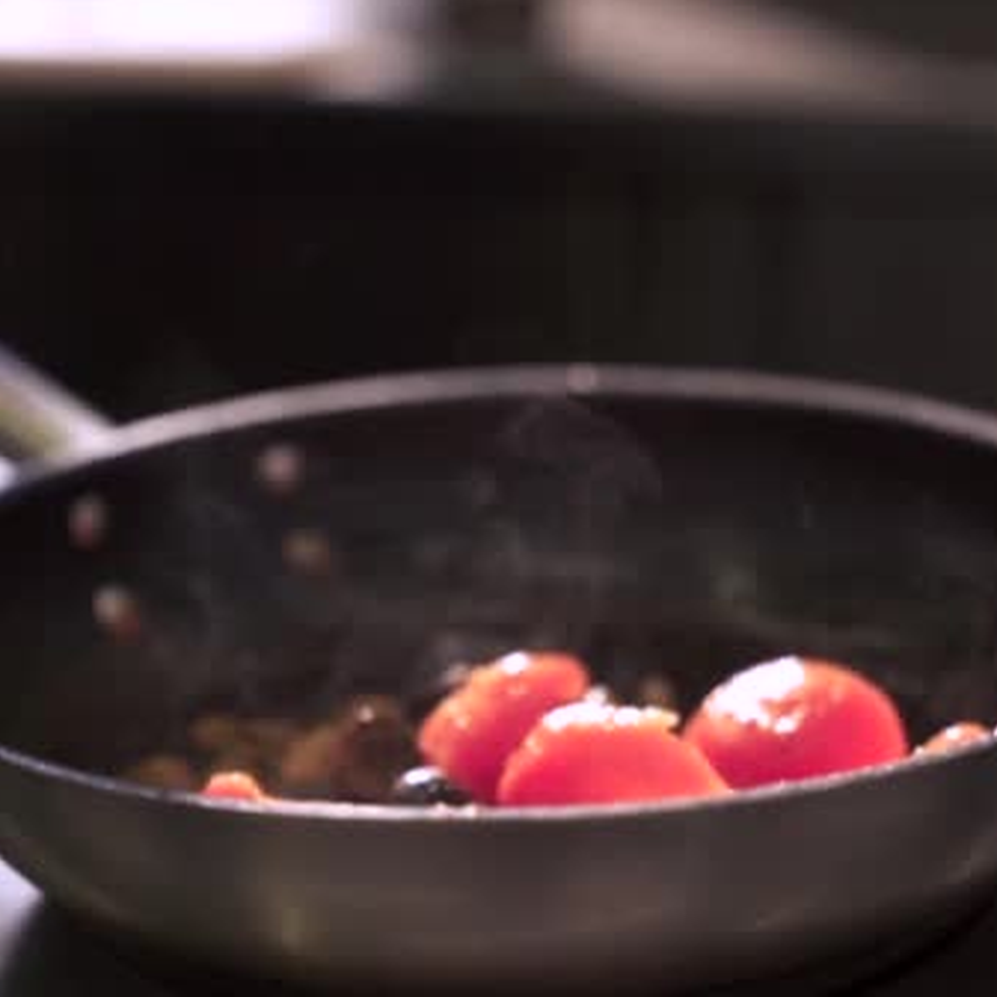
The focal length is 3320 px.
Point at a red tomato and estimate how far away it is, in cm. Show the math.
Position in the image: (606, 761)
Edge pixels: (508, 764), (704, 758)
Span in pixels = √((704 − 508)² + (764 − 758)²) = 196 px
Real span ≈ 3.4 cm
Distance = focal length × real span ÷ span in pixels = 3320 × 3.4 ÷ 196 = 57.6 cm
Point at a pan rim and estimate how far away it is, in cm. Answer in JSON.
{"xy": [597, 387], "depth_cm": 70.5}
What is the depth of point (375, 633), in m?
0.715
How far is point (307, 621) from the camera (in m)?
0.717
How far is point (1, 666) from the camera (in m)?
0.661
